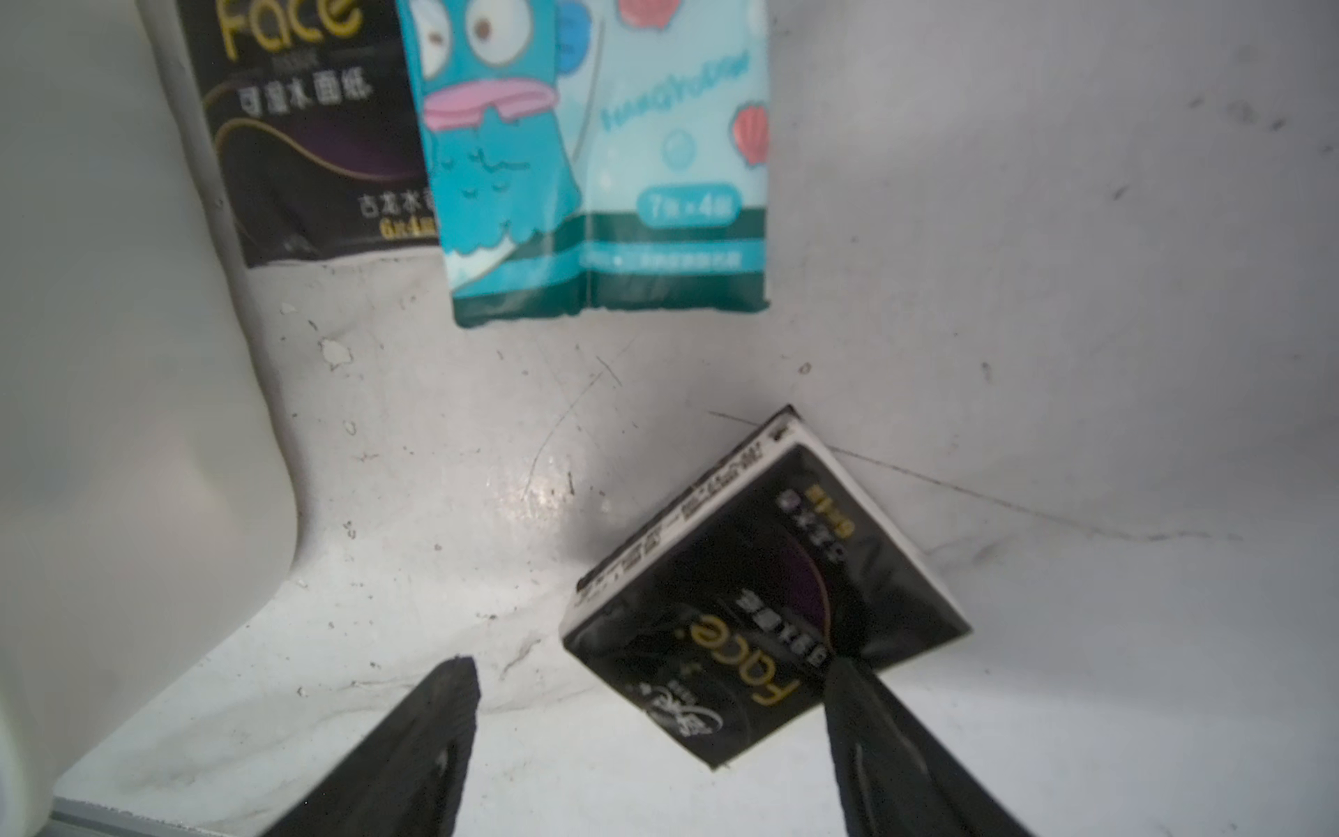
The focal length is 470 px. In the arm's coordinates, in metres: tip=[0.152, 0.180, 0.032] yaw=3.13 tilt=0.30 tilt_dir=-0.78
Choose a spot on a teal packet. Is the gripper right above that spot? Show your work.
Teal packet: pixel (593, 109)
Where the gripper would land: (659, 677)
Gap right in the picture ≈ -0.008 m
Gap up in the picture ≈ 0.095 m
Picture right, in the arm's axes = (cos(yaw), sin(yaw)) = (cos(3.13), sin(3.13)) = (-1.000, 0.012)
Picture up, in the arm's axes = (-sin(yaw), cos(yaw)) = (-0.012, -1.000)
Move = gap right · picture right + gap up · picture up = -0.008 · (-1.000, 0.012) + 0.095 · (-0.012, -1.000) = (0.007, -0.095) m
New position = tip + move = (0.152, 0.180) + (0.007, -0.095) = (0.159, 0.085) m
Length of the move = √(0.007² + (-0.095)²) = 0.095 m
Lined up (within 0.02 m)? 0.095 ≥ 0.02, so no
